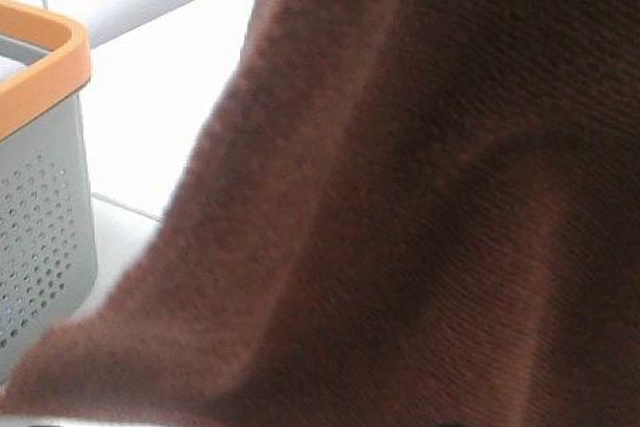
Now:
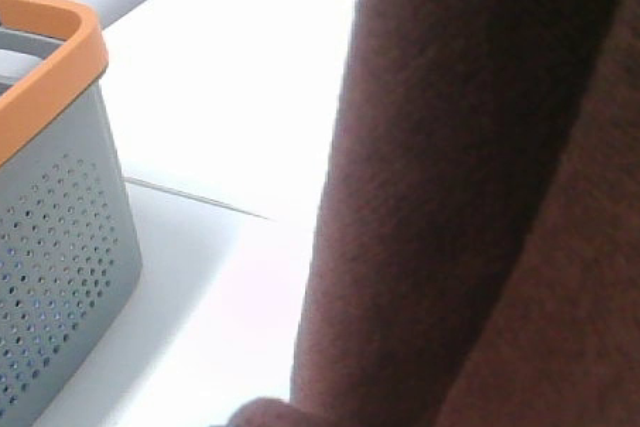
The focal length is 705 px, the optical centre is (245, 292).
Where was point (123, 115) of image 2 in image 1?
[97, 133]
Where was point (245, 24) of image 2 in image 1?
[224, 65]
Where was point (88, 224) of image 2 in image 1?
[50, 225]
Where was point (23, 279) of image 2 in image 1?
out of view
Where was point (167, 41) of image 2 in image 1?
[148, 71]
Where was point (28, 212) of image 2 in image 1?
out of view
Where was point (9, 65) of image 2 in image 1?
out of view
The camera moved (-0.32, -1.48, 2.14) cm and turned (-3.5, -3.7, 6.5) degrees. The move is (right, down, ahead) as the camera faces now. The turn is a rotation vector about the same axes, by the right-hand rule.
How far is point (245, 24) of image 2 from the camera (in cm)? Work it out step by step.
In image 1: (224, 65)
Lens distortion: small
Without the rotation = (224, 65) rotated by (3.5, 3.7, -6.5) degrees = (241, 18)
Disparity in y = 18 - 24 = -6 px, too small to triangulate
Estimated depth: about 78.5 cm
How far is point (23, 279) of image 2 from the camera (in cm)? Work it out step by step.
In image 1: out of view, so can't triangulate
Estimated depth: about 38.7 cm
